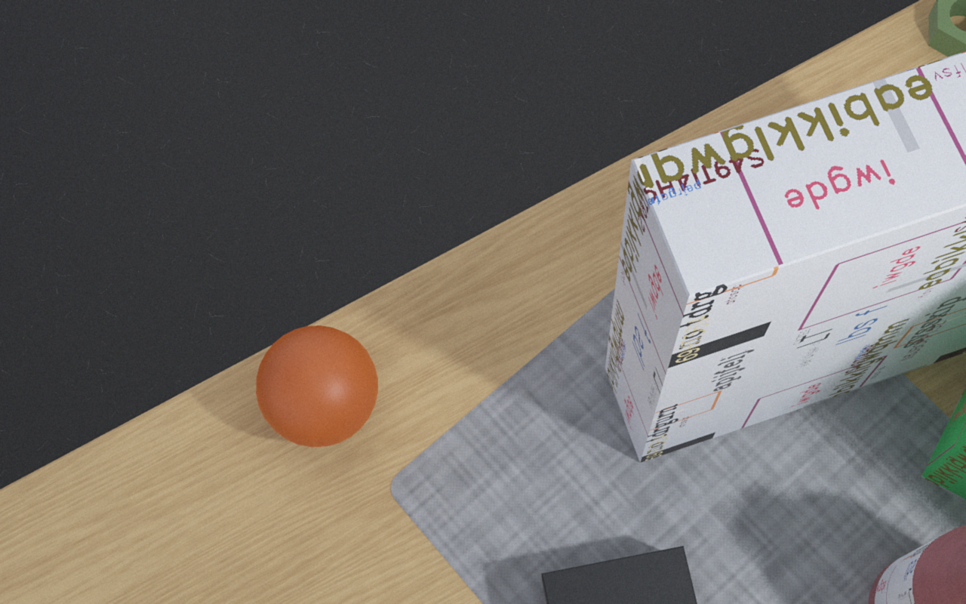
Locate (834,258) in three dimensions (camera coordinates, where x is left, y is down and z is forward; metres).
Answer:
(-0.127, -0.016, 0.452)

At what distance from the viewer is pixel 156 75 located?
1710 millimetres

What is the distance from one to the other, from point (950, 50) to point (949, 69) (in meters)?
0.327

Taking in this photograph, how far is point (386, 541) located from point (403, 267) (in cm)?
92.4

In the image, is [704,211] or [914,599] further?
[914,599]

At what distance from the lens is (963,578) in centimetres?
54.5

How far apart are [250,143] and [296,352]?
1.056 meters

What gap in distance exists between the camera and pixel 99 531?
27.57 inches

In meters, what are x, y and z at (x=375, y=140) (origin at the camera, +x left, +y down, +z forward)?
(0.143, -0.215, 1.659)

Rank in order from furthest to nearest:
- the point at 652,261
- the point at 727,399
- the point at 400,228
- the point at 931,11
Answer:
1. the point at 400,228
2. the point at 931,11
3. the point at 727,399
4. the point at 652,261

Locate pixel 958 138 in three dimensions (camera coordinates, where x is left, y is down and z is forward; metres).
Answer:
(-0.172, -0.059, 0.453)

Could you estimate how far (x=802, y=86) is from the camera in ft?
2.521

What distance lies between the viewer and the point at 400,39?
170.8 centimetres

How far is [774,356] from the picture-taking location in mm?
564

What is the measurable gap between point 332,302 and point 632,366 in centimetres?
100.8

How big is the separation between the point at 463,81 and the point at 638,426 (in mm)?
1090

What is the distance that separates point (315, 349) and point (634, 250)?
0.717 feet

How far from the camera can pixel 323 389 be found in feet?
2.146

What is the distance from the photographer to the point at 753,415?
675 millimetres

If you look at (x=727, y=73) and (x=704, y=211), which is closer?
(x=704, y=211)

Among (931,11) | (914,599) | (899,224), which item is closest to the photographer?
(899,224)

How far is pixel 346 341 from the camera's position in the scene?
2.209 ft
